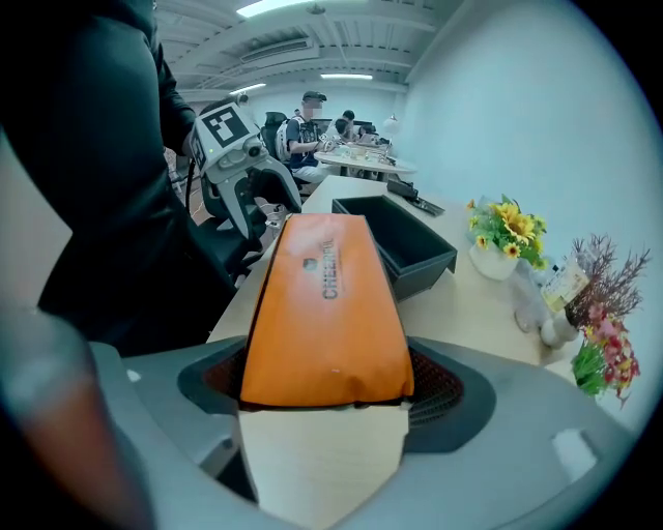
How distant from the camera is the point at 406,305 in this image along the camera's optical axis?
0.238 meters

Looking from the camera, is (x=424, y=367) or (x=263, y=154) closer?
(x=424, y=367)

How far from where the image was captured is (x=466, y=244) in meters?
0.379

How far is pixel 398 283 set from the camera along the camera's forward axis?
182 millimetres

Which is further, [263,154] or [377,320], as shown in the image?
[263,154]

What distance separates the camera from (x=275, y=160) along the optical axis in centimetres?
22.9

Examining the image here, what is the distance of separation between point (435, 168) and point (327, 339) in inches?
93.11

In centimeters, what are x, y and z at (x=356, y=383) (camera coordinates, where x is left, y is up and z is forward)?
(-1.3, -5.8, 6.2)

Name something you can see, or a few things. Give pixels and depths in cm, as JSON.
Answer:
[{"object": "tissue pack", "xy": [326, 299], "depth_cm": 9.5}]

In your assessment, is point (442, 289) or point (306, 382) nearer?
point (306, 382)

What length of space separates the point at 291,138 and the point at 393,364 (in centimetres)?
201.0

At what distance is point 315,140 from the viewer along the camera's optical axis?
152.8 centimetres

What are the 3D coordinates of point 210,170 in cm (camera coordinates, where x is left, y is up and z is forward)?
(16.4, 12.5, 16.7)

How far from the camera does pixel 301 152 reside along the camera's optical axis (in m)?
1.561

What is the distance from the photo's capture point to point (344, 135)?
2682mm

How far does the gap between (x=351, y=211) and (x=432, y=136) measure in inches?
98.67

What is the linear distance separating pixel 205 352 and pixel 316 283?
7.6cm

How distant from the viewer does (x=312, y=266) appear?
0.108 meters
